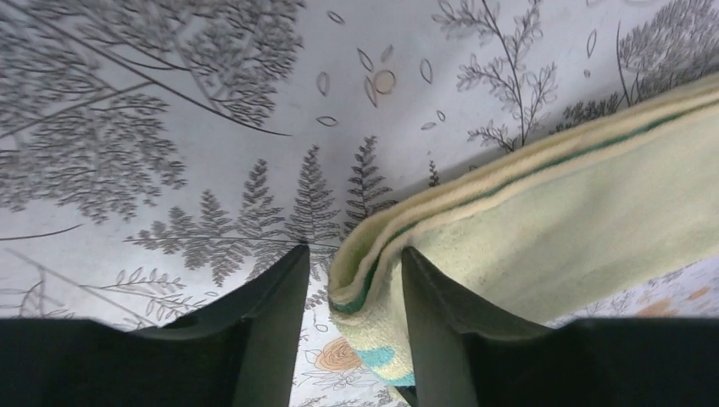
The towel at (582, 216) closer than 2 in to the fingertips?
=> No
